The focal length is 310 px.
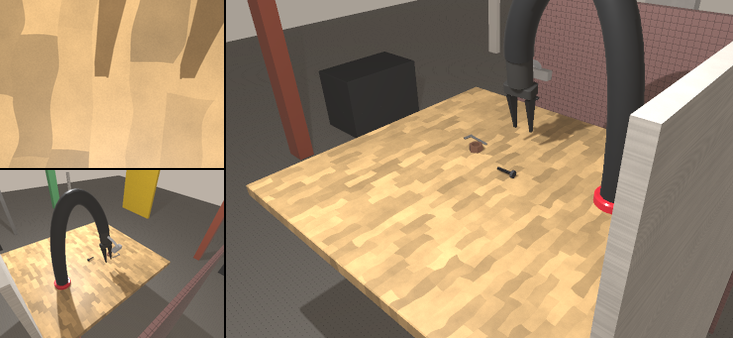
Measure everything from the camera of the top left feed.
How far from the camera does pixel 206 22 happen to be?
16.4 centimetres

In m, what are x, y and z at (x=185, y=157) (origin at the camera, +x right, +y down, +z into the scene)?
(0.042, 0.042, 0.174)

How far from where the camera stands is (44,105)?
0.178m

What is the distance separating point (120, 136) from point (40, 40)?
71mm

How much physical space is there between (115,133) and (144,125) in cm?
1.7

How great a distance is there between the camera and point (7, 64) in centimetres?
17.7

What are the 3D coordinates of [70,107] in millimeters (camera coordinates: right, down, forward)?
(-24, 13, 177)

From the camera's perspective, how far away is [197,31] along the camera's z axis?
16.5cm

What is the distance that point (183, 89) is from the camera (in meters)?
0.169

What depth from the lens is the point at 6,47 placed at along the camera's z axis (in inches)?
6.93

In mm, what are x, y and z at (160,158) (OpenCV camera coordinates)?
(28, 43, 175)

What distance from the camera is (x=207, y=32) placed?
6.47 inches

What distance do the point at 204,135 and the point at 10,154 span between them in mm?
113

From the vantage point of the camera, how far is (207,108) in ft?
0.556

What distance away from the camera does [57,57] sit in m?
0.174
